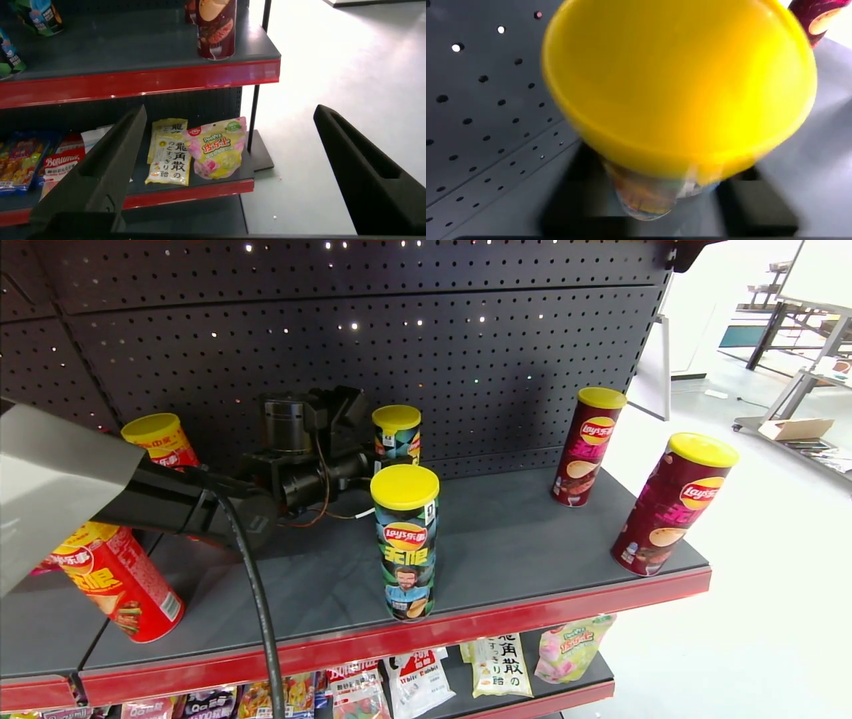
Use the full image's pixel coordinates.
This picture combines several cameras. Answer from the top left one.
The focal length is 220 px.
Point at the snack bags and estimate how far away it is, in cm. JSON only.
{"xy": [199, 150], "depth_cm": 60.4}
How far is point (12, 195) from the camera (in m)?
0.651
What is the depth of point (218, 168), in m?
0.649
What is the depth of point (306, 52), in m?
2.026
